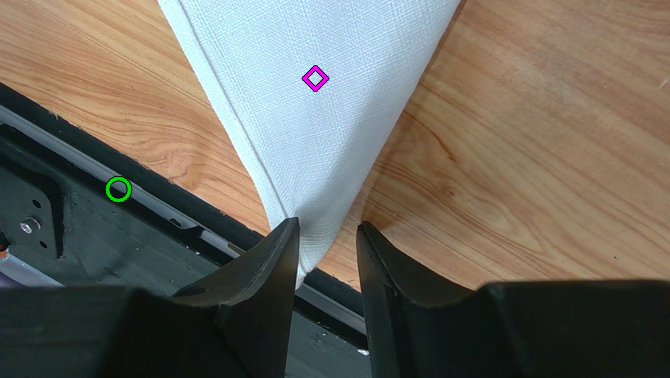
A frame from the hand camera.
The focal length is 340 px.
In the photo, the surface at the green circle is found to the left of the gripper.
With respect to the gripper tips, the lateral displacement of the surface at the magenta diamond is 0.5 centimeters left.
